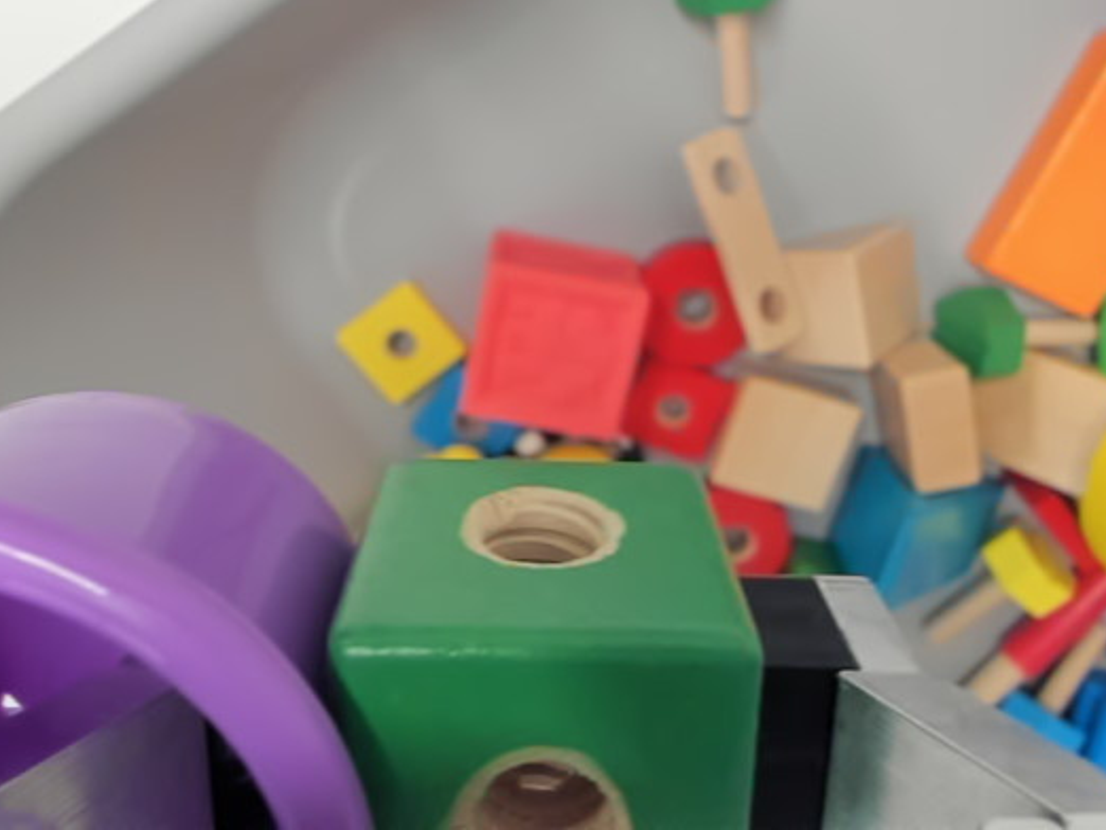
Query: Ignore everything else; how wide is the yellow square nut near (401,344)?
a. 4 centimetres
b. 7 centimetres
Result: a
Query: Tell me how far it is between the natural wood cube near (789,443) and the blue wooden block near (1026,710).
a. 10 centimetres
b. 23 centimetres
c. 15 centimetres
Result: c
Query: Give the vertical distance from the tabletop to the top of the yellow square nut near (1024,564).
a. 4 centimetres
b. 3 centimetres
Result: b
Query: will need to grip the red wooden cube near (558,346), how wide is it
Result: 5 centimetres
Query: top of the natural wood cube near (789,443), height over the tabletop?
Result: 2 centimetres
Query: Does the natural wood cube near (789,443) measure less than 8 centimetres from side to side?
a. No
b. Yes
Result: b
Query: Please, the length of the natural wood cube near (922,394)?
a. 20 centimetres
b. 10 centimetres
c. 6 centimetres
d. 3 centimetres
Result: c
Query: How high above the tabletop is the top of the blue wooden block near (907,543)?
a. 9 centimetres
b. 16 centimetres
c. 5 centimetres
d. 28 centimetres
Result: c
